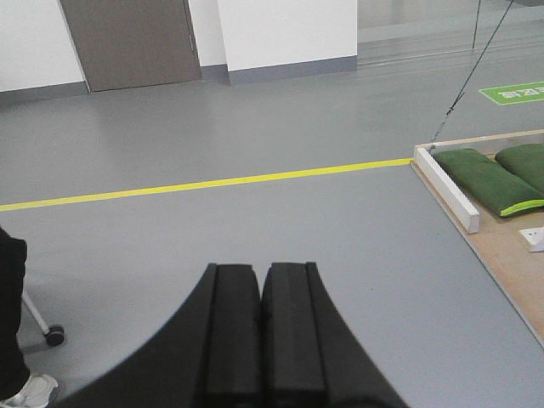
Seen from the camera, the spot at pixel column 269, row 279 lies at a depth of 0.13 m.
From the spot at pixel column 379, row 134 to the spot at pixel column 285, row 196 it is 0.71 m.
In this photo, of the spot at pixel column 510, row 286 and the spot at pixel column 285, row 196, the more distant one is the spot at pixel column 285, row 196.
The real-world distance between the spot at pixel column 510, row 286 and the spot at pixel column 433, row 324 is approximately 0.26 m.
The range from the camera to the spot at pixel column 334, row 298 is 1.25 m.
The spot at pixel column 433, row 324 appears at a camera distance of 1.14 m.
